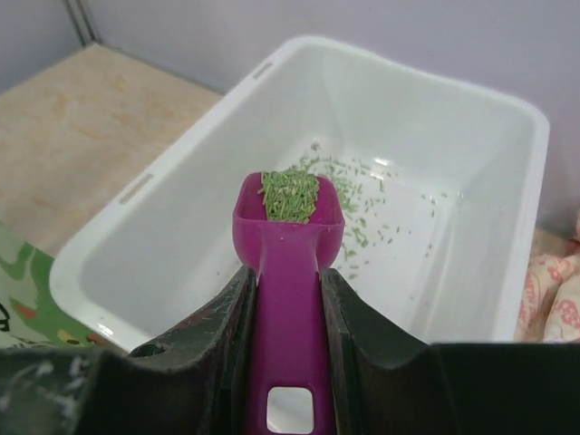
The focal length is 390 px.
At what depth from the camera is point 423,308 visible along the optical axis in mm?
428

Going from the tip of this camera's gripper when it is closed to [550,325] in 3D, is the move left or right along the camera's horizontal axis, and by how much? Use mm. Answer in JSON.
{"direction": "right", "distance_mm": 225}

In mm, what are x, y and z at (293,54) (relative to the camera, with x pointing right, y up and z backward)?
(4, 196, -473)

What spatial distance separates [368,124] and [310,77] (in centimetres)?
10.2

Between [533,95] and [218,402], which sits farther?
[533,95]

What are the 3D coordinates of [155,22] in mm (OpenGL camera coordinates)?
(-227, 330, -668)

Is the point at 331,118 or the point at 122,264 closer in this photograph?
the point at 122,264

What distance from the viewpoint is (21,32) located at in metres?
0.679

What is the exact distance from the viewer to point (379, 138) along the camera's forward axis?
1.780ft

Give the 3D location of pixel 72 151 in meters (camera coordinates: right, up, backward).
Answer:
(-0.313, 0.094, -0.571)

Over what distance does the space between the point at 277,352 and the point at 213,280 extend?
0.346 metres

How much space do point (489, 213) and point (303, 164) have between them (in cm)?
25.8

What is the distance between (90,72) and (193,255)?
18.20 inches

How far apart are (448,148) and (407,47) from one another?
13.5cm

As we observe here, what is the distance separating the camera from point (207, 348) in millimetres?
73

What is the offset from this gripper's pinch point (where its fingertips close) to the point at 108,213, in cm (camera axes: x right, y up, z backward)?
(-14.7, 2.5, -16.9)

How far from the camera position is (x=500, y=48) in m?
0.416

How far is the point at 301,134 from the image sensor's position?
1.870 ft

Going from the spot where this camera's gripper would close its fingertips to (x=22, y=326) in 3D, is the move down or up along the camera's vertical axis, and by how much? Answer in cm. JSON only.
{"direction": "down", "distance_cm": 5.5}

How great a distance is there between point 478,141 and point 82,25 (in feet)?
2.415

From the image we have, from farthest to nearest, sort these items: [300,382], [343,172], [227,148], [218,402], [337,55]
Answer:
[343,172] → [337,55] → [227,148] → [300,382] → [218,402]

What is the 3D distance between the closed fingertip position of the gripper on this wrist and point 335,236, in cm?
4.6

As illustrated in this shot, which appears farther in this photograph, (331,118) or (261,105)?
(331,118)

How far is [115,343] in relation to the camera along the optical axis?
0.261m

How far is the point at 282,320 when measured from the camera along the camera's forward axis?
119 millimetres

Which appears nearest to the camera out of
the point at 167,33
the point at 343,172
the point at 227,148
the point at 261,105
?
the point at 227,148

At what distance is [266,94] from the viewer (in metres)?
0.453
